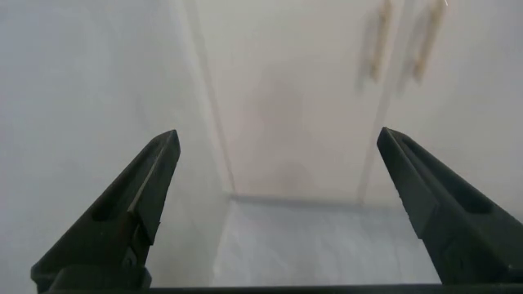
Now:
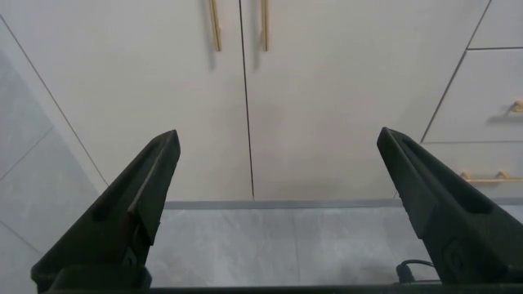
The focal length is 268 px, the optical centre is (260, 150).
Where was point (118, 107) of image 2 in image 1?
[268, 119]
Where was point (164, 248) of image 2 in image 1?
[273, 239]
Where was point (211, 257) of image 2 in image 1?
[315, 251]
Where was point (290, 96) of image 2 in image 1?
[424, 119]
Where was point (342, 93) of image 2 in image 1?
[475, 118]
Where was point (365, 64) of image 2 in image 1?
[507, 94]
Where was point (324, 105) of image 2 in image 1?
[454, 128]
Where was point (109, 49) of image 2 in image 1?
[279, 74]
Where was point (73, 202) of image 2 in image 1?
[212, 193]
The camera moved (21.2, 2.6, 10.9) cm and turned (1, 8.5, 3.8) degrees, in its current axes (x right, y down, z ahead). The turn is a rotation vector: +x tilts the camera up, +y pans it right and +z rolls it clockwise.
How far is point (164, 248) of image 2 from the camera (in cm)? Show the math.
Same point in image 1: (273, 239)
Lens distortion: small
Without the rotation = (273, 239) rotated by (-1, -8.5, -3.8) degrees = (239, 245)
Parallax in x = 239 - 164 = 75 px
Pixels from centre = 239 - 260 = -21 px
Depth = (focal length * move right - pixels from centre * move ahead) / parallax = (268 * 21.2 - (-21) * 10.9) / 75 = (5681.6 - (-228.9)) / 75 = 5910.5 / 75 = 78.8 cm
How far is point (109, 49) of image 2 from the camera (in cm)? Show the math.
Same point in image 1: (279, 74)
Lens distortion: small
Without the rotation = (279, 74) rotated by (-1, -8.5, -3.8) degrees = (234, 79)
Parallax in x = 234 - 109 = 125 px
Pixels from centre = 234 - 260 = -26 px
Depth = (focal length * move right - pixels from centre * move ahead) / parallax = (268 * 21.2 - (-26) * 10.9) / 125 = (5681.6 - (-283.4)) / 125 = 5965 / 125 = 47.7 cm
